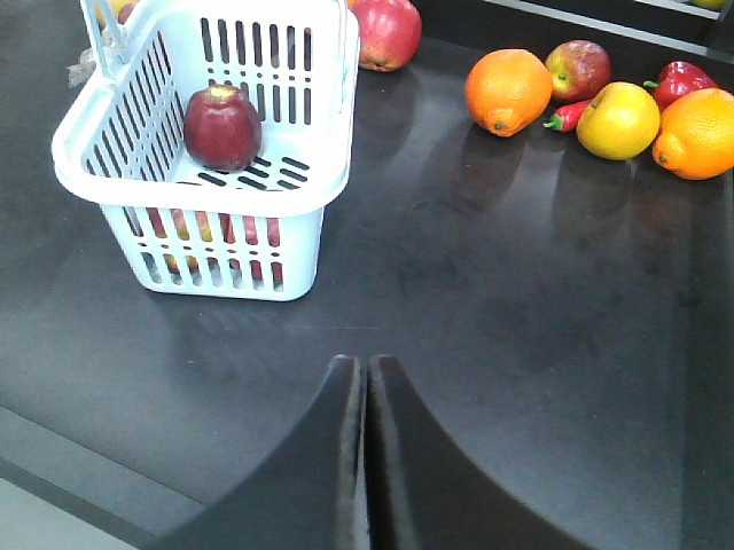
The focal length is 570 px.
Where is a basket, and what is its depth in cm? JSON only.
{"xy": [197, 229], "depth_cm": 40.6}
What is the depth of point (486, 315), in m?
0.498
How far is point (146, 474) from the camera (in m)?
0.390
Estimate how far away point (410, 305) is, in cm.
49.9
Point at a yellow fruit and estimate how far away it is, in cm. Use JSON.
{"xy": [617, 126], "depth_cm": 59.9}
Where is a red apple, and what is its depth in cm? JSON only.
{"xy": [223, 128], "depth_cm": 53.2}
